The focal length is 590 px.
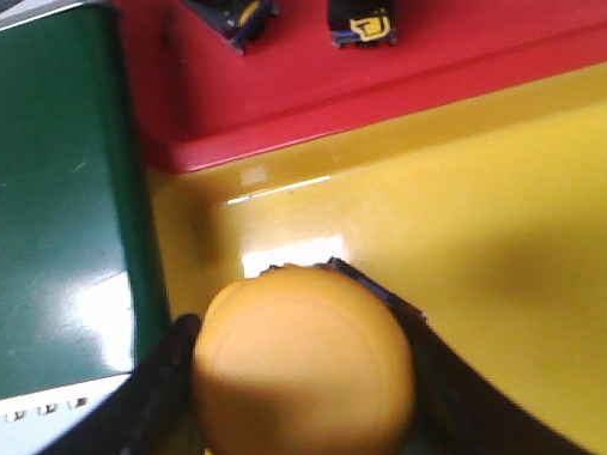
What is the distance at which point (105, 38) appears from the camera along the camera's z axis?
0.794 ft

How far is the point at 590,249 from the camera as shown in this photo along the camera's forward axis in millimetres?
266

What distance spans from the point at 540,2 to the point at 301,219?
15.0 cm

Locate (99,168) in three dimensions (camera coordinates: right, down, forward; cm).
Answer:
(-8.2, -2.4, 23.4)

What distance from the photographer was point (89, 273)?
234 mm

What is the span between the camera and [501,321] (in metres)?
0.271

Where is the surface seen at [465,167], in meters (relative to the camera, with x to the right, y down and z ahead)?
(0.075, -0.028, 0.276)

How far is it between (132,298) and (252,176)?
0.082 m

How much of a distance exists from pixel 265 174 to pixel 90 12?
0.102 meters

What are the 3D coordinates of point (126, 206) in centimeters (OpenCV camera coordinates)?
(-7.1, -0.8, 23.4)

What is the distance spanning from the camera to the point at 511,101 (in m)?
0.254

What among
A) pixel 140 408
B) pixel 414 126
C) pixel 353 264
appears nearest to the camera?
pixel 140 408

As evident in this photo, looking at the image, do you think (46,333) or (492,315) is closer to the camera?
(46,333)

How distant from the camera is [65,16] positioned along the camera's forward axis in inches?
9.41

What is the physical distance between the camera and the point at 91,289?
234 millimetres

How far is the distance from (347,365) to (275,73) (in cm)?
22.5

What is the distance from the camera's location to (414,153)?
0.280 m

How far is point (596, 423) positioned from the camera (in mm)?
263

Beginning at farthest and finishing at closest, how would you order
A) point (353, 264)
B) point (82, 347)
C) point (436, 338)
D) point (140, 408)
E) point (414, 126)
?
point (353, 264) → point (414, 126) → point (82, 347) → point (436, 338) → point (140, 408)

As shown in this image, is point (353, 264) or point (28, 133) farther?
point (353, 264)

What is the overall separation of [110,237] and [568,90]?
200mm

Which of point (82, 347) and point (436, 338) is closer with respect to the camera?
point (436, 338)

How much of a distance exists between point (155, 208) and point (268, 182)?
0.188ft
